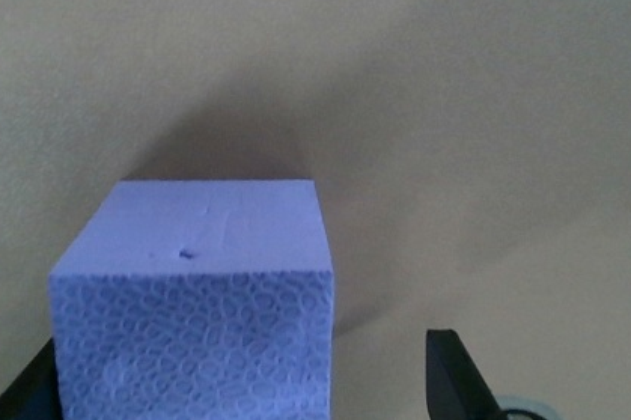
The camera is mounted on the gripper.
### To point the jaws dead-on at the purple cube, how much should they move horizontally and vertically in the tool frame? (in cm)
1.0 cm to the left, then 3.4 cm up

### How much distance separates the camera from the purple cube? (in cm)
11.3 cm

